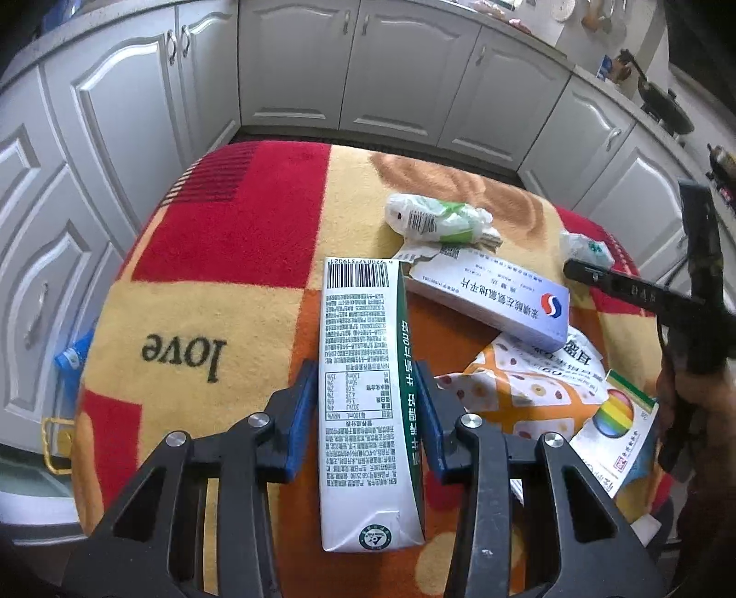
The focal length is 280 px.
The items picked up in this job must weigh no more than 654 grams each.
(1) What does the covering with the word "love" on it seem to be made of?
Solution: It seems to be made of a soft, fuzzy fabric.
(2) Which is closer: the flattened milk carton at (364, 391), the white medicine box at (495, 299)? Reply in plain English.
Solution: The flattened milk carton, by the look of it.
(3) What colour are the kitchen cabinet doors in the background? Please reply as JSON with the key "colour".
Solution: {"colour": "white"}
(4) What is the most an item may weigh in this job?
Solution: Each item may weigh at most 654 grams.
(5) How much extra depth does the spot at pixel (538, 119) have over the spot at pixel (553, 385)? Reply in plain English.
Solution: I'd say 82.0 cm.
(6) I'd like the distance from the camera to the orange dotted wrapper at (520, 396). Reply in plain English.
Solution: Maybe 11.2 cm.
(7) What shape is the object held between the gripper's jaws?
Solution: It is a long, rectangular box shape.
